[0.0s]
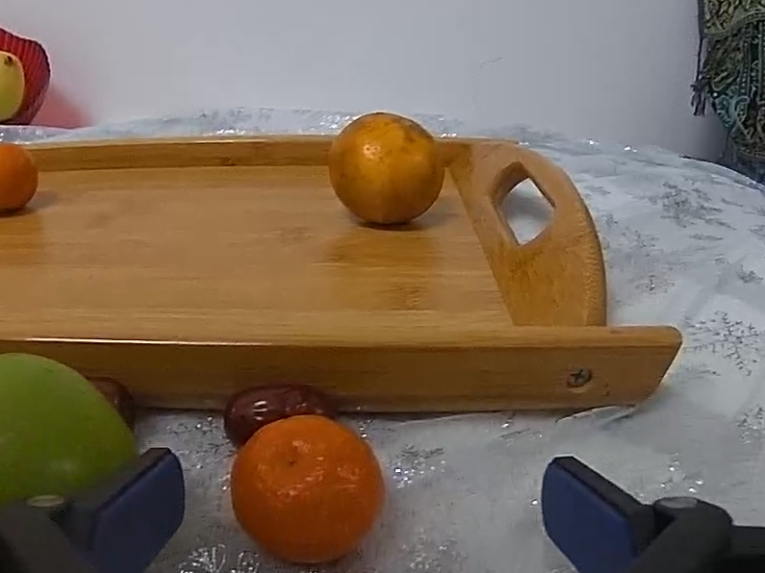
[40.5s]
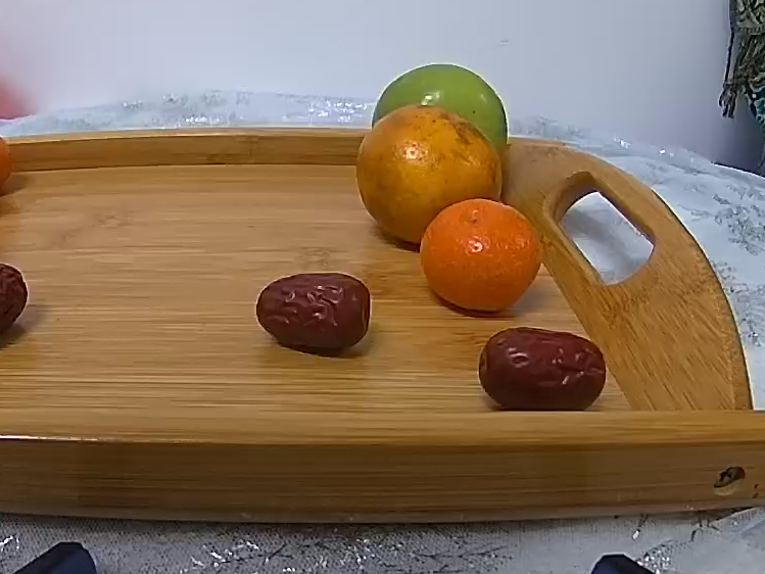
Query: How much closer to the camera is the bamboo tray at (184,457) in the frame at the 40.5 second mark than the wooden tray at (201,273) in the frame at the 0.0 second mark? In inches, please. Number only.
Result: 5.2
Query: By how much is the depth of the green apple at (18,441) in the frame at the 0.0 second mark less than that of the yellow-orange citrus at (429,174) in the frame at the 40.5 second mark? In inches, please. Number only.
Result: 4.8
